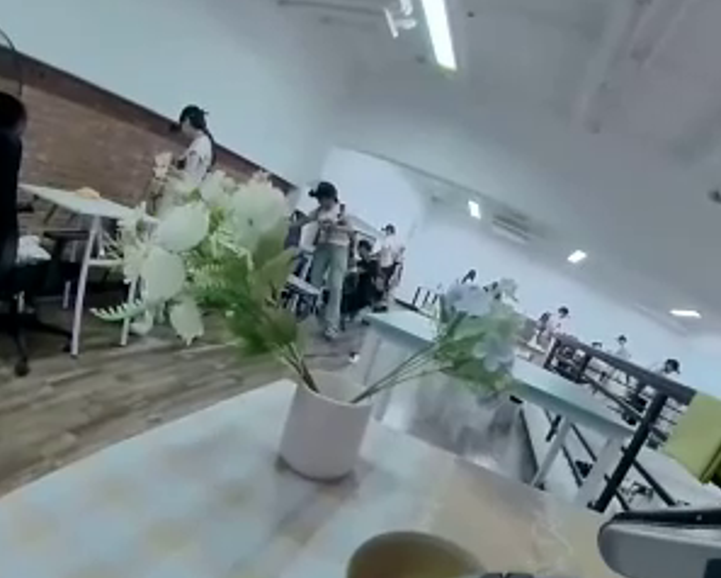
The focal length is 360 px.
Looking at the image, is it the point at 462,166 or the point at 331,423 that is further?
the point at 462,166

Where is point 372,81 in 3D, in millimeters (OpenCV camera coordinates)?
(22, -2474, 4455)

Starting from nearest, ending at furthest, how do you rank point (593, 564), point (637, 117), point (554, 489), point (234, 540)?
point (234, 540) < point (593, 564) < point (554, 489) < point (637, 117)

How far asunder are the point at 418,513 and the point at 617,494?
1502 millimetres

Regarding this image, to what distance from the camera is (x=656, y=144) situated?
9.889ft

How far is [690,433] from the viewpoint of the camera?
80.8 centimetres

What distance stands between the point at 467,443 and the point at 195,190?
2.44m

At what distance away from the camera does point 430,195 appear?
508.4 centimetres

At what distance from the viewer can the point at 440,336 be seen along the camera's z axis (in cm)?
39.8

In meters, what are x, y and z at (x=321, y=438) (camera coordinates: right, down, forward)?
(-0.043, 0.140, 0.344)

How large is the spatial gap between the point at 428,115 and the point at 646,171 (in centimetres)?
245.0

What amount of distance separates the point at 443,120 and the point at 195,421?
4.38 meters

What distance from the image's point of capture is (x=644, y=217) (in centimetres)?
313.7

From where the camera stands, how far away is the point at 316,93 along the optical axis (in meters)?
4.06

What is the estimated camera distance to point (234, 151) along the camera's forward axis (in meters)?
3.53

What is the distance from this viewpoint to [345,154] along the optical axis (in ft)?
16.28

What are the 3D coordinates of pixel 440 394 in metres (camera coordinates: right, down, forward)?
(0.711, 0.962, 3.248)

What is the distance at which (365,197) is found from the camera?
5.22 metres

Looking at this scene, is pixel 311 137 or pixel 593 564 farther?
pixel 311 137

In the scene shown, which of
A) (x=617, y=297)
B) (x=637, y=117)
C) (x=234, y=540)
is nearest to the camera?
(x=234, y=540)

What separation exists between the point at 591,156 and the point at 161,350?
413.8 cm

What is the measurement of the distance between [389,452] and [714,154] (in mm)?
4149

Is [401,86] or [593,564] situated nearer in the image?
[593,564]
